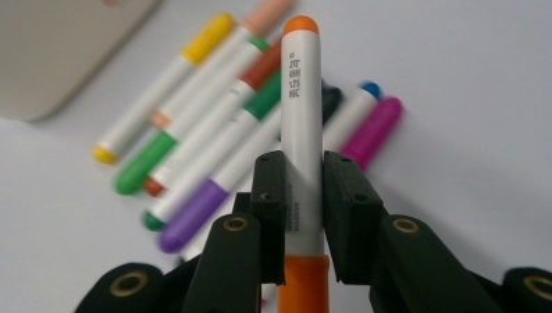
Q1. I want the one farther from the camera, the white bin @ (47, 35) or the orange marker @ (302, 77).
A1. the white bin

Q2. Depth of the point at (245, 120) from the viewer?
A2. 17.8 cm

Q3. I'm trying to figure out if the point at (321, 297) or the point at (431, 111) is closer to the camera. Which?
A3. the point at (321, 297)

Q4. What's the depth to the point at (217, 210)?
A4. 16.7 cm

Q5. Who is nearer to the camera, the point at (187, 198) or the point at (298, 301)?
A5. the point at (298, 301)

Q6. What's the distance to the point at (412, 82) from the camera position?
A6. 17.9 cm

